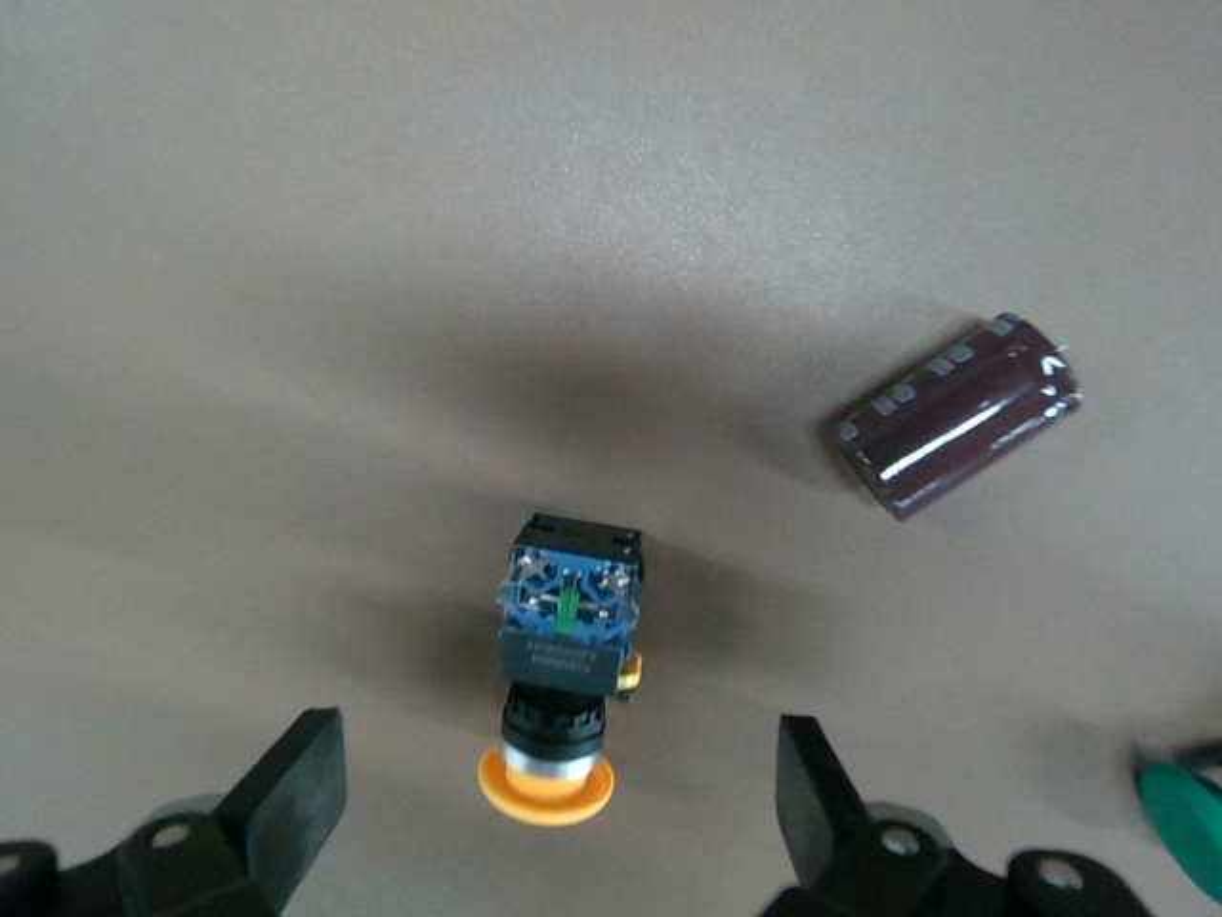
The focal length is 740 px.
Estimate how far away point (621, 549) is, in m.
0.197
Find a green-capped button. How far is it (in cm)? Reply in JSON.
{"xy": [1182, 807], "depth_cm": 20.5}
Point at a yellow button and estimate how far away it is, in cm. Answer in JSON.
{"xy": [560, 692], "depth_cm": 19.8}
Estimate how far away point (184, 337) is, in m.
0.206
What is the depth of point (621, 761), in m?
0.231
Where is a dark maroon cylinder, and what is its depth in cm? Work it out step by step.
Location: (959, 417)
Endpoints: (858, 474), (1054, 348)
Size in the image = √((1054 − 858)² + (474 − 348)²) = 233 px
Real size ≈ 5.3 cm
Distance from the camera = focal length × real size / size in the image = 740 × 5.3 / 233 = 16.8 cm
